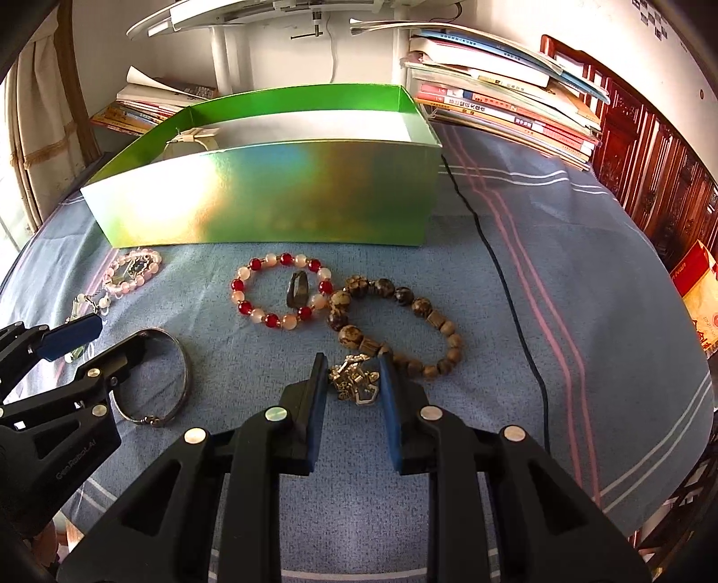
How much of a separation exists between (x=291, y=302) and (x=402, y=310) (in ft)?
0.199

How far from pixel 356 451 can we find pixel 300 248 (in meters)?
0.127

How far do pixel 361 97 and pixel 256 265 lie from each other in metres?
0.232

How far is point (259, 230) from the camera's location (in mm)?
170

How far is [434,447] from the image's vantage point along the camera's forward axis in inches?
2.55

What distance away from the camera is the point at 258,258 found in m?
0.173

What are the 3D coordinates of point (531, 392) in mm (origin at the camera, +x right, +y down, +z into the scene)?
(91, 51, 114)

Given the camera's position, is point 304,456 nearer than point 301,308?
Yes

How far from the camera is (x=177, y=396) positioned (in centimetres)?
11.4

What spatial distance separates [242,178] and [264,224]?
1.39 inches

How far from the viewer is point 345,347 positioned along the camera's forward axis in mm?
135

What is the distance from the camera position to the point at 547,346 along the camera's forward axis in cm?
13.0

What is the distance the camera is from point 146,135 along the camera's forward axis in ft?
0.626

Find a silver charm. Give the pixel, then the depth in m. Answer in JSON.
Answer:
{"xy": [355, 381], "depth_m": 0.116}

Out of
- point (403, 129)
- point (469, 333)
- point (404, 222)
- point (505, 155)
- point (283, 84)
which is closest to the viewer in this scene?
point (469, 333)

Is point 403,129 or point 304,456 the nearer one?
point 304,456

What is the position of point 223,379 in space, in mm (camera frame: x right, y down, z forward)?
(-66, 44, 122)

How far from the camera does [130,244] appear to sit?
7.03 inches
